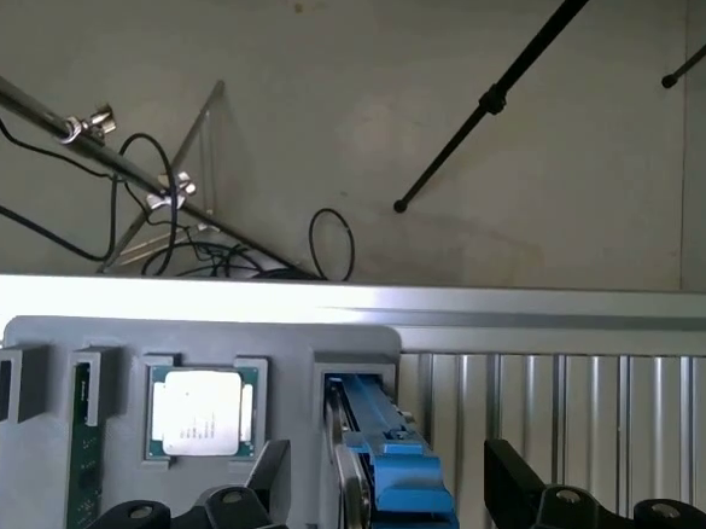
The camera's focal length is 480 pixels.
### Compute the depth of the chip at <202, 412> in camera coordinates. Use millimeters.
The chip at <202, 412> appears at a camera distance of 237 millimetres.

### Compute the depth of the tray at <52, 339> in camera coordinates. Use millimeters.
The tray at <52, 339> appears at a camera distance of 246 millimetres.

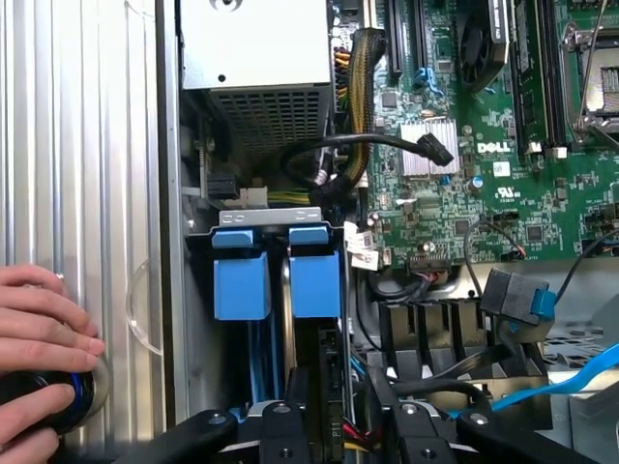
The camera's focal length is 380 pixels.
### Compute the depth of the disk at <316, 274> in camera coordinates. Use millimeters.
The disk at <316, 274> appears at a camera distance of 164 millimetres.

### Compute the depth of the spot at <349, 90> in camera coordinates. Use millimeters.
The spot at <349, 90> appears at a camera distance of 228 millimetres.

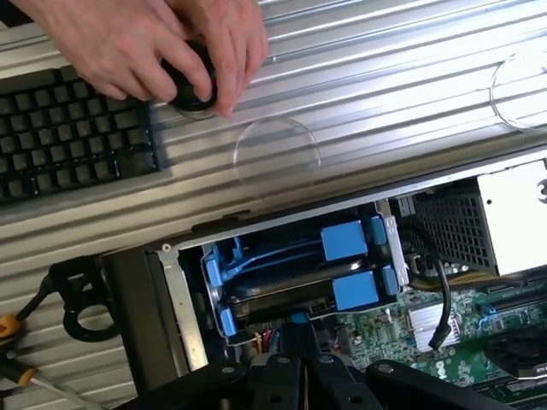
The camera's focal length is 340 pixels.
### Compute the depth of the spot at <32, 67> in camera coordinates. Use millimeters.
The spot at <32, 67> appears at a camera distance of 352 millimetres.

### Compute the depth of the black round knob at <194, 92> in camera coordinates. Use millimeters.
The black round knob at <194, 92> appears at a camera distance of 317 millimetres.

